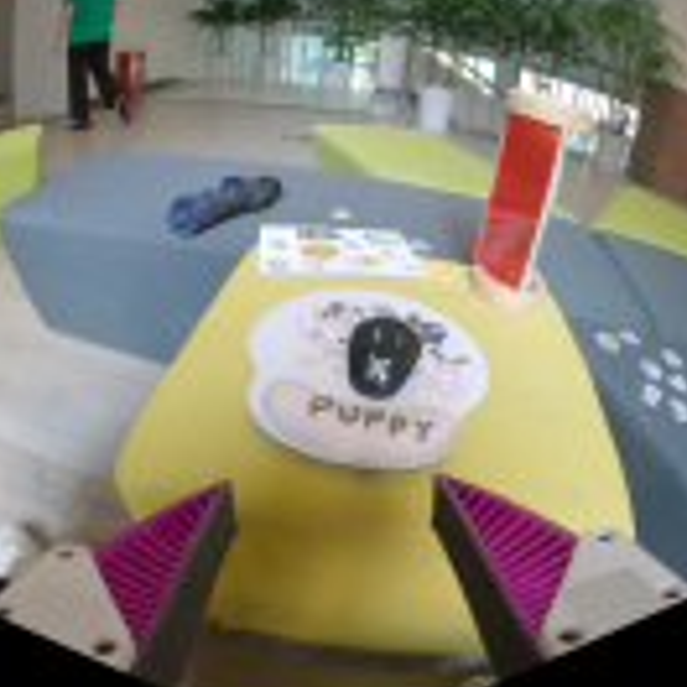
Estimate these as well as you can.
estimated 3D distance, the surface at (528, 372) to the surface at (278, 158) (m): 2.48
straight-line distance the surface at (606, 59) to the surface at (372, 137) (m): 3.62
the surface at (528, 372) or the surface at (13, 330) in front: surface at (528, 372)
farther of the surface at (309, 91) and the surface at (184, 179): surface at (309, 91)
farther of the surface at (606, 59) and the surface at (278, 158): surface at (606, 59)
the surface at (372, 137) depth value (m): 1.40
